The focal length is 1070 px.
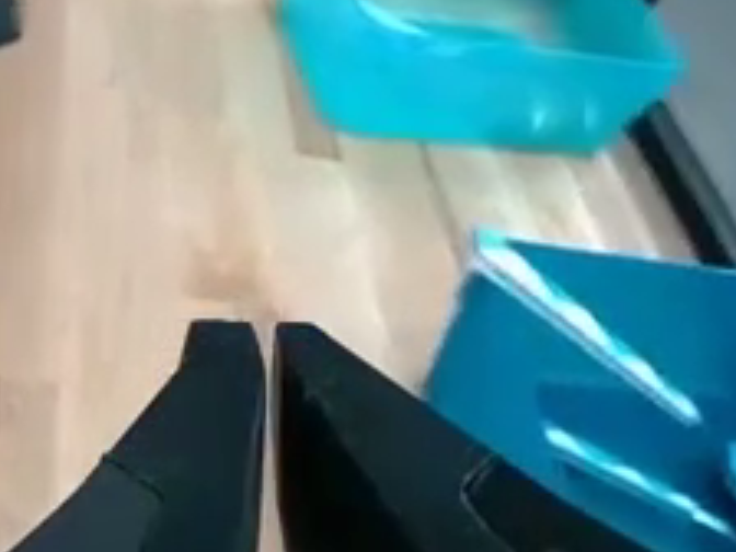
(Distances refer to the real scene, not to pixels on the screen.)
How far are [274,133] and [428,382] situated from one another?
149mm

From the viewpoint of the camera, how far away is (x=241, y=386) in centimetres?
8.9

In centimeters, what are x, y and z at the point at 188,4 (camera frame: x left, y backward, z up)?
(9.4, -54.7, 14.2)

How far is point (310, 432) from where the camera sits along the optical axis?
0.281 ft

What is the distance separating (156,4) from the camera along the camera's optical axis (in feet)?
1.75

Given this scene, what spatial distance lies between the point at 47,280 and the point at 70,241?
0.02 meters

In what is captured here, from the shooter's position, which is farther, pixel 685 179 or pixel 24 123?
pixel 685 179

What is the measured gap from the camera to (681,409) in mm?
417

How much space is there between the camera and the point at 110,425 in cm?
35.4

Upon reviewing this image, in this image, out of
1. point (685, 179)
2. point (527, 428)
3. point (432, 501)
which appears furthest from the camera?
point (685, 179)

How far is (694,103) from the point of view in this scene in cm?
253.7

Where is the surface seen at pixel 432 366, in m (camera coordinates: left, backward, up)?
(-0.022, -0.417, -0.033)

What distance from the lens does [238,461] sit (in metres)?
0.07

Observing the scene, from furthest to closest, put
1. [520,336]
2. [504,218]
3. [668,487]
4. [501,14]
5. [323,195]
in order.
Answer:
[501,14] → [504,218] → [323,195] → [668,487] → [520,336]

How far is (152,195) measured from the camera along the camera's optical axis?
1.438 feet

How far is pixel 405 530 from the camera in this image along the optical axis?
68mm

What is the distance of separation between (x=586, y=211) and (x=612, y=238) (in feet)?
0.06

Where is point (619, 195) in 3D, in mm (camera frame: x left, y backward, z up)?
(-126, -575, 42)

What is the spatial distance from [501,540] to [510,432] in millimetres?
293

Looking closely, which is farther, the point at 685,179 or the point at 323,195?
the point at 685,179

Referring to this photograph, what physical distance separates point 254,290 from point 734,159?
7.125 feet

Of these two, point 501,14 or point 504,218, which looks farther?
point 501,14

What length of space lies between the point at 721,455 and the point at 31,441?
270 mm
